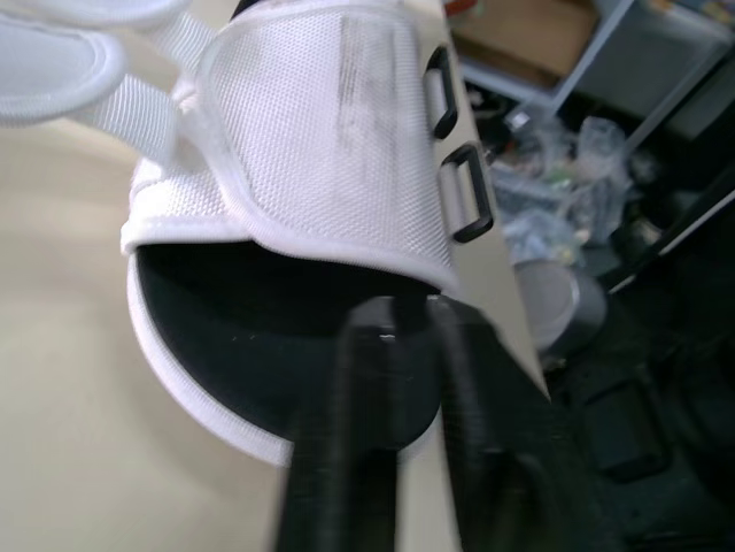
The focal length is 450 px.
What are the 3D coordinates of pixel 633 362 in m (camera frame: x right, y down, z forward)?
(0.181, 0.060, 0.308)

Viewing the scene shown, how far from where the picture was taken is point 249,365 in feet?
0.36

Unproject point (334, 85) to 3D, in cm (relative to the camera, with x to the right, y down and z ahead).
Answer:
(-1.1, -5.7, 13.5)

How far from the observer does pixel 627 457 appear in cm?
28.7

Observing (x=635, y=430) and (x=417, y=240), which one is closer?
(x=417, y=240)

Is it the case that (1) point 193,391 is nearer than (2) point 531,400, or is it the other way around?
(2) point 531,400

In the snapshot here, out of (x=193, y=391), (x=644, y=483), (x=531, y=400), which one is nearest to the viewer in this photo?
(x=531, y=400)

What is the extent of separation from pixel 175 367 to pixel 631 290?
1.401 feet

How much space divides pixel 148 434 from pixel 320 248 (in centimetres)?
7.4

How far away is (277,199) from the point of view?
111mm

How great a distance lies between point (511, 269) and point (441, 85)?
0.335 ft

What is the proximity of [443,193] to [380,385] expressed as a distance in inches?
3.74

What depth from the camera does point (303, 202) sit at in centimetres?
11.3

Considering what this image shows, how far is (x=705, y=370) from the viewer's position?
27.6cm

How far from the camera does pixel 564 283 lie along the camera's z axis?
34.6 cm

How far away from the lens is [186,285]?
115 mm

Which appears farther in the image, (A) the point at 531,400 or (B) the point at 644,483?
(B) the point at 644,483

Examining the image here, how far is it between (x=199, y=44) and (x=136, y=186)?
1.86 inches

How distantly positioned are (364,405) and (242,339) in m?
0.06

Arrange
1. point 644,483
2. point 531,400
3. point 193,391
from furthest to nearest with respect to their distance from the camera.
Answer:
point 644,483, point 193,391, point 531,400

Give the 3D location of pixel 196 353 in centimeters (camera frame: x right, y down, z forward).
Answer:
(-4.1, 1.9, 10.8)

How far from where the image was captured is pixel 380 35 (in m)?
0.15

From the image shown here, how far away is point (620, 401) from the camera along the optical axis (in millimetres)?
301
